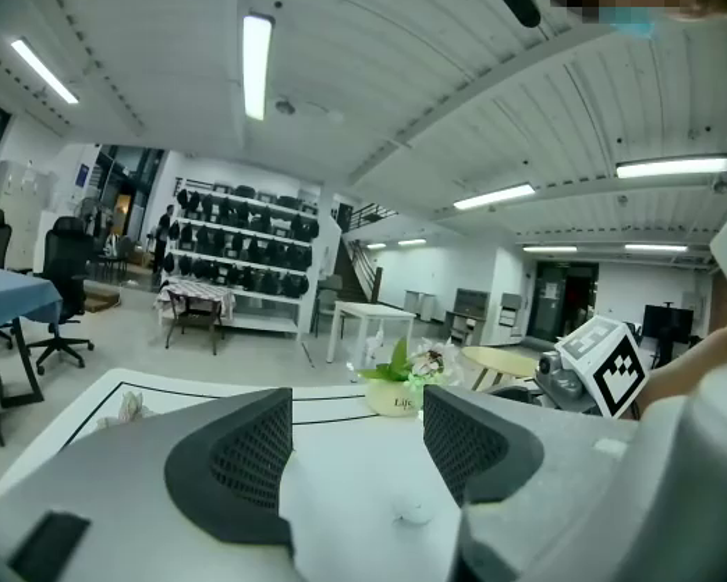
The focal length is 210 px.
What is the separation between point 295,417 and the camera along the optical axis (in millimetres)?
348

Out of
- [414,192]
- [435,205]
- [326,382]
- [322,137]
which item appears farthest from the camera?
[435,205]

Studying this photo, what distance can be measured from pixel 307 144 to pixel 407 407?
3.41 metres

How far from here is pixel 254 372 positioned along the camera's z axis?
186.4 cm

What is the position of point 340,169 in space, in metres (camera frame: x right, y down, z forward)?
(-0.396, -2.108, 3.297)

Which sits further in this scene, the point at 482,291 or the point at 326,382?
the point at 482,291

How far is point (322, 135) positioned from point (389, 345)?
11.321 ft

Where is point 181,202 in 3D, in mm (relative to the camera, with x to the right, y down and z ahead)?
(-2307, -1105, 2037)

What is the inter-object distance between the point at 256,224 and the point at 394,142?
6.736 feet

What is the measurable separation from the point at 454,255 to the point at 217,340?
519.6 cm

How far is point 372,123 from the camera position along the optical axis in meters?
2.06

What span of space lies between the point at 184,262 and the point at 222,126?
1990mm

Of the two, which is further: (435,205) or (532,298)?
(532,298)

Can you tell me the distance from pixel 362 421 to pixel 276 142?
360.4 centimetres

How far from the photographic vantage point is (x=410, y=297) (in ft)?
19.15

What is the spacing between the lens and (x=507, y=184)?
262.3 cm

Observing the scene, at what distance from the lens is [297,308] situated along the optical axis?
355.0cm

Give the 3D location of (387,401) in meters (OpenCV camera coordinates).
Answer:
(0.049, 0.225, 0.398)

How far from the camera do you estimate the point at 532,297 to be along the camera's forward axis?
5.11 meters

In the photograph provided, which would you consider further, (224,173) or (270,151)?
(224,173)

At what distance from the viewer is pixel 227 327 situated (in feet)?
9.16

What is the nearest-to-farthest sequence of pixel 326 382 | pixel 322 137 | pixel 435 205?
pixel 326 382, pixel 322 137, pixel 435 205

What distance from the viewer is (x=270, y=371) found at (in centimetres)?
198.3
